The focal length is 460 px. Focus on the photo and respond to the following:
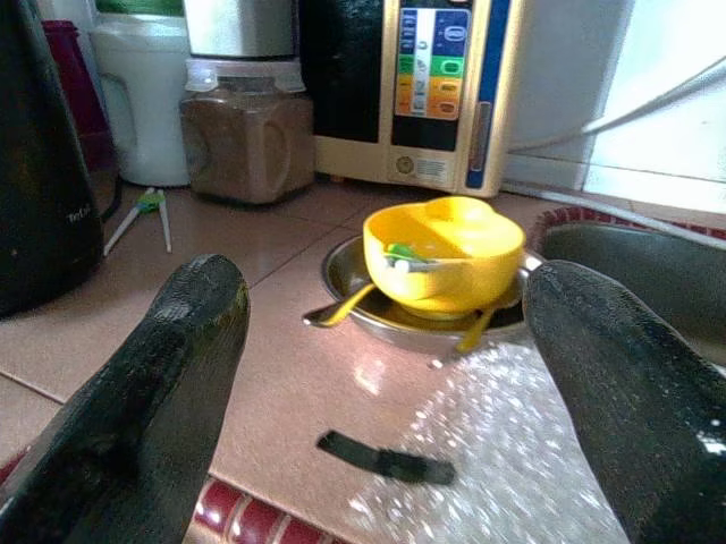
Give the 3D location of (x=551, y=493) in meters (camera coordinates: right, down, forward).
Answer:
(0.074, 0.089, 0.183)

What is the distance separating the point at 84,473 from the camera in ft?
0.173

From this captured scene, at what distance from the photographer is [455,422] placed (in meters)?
0.220

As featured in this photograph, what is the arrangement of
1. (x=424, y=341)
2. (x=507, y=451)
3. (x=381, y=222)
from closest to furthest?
(x=507, y=451)
(x=424, y=341)
(x=381, y=222)

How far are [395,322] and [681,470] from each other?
23.4cm

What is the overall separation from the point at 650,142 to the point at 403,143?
1.005 ft

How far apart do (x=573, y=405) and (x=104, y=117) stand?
0.627 meters

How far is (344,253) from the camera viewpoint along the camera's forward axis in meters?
0.338

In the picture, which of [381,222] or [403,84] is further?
[403,84]

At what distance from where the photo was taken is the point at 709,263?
0.490 meters

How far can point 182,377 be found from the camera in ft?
0.214

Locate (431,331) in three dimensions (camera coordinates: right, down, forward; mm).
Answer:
(37, 34, 264)

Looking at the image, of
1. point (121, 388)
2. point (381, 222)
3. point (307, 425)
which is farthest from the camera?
point (381, 222)

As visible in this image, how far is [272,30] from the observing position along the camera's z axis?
1.480ft

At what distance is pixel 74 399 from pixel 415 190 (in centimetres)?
50.0

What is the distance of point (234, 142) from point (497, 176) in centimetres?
27.0

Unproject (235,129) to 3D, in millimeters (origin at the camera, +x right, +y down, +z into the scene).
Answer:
(-125, -135, 436)

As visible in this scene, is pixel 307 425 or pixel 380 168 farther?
pixel 380 168

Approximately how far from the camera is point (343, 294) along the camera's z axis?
0.303m

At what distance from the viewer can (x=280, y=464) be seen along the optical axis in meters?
0.209

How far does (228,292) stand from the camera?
8.7 centimetres

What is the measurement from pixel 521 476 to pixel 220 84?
407 mm

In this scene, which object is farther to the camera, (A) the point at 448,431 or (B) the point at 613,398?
(A) the point at 448,431
